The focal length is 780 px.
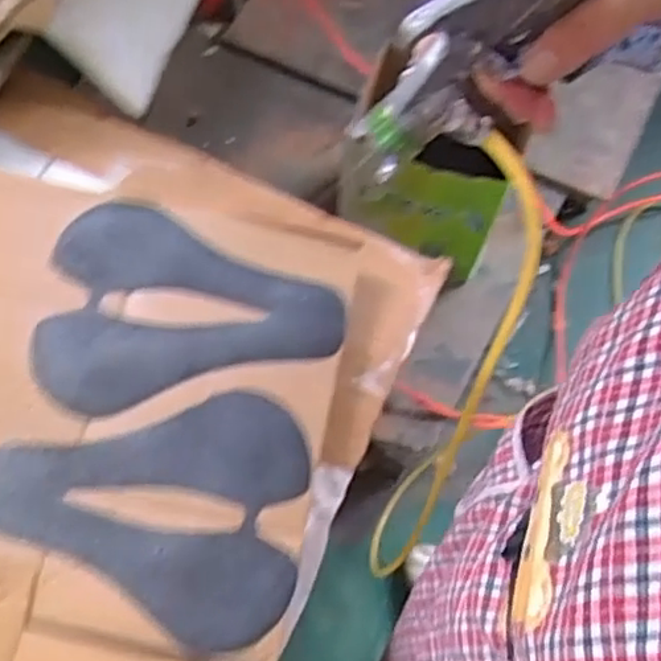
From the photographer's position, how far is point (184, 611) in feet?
1.806

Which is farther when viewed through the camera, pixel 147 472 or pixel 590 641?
pixel 147 472

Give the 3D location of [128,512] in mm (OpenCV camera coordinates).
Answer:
(-153, 138, 579)

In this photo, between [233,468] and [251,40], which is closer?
[233,468]

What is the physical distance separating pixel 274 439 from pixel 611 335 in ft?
1.062

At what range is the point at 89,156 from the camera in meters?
0.723

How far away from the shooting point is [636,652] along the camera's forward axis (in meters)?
0.234

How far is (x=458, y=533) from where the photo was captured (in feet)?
1.661

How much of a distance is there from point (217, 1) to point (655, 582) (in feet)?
5.045

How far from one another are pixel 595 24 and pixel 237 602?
1.410 feet

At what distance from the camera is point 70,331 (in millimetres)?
637

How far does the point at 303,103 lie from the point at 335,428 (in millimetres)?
987

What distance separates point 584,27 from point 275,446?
37.0cm

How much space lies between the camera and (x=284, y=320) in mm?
639

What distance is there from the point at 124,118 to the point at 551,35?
0.553 m

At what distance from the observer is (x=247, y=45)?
1.496m

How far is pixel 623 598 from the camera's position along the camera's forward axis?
0.246 metres

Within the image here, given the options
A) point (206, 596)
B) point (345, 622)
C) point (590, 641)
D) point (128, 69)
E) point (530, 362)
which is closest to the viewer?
point (590, 641)

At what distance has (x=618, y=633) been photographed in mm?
242

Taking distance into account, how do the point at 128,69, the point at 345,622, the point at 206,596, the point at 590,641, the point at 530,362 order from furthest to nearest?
the point at 530,362 > the point at 345,622 > the point at 128,69 > the point at 206,596 > the point at 590,641

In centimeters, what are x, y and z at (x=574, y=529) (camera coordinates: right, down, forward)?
(9.2, 7.6, 29.3)

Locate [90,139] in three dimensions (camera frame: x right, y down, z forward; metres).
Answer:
(-0.224, -0.177, 0.732)

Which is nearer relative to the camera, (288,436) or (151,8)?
(288,436)
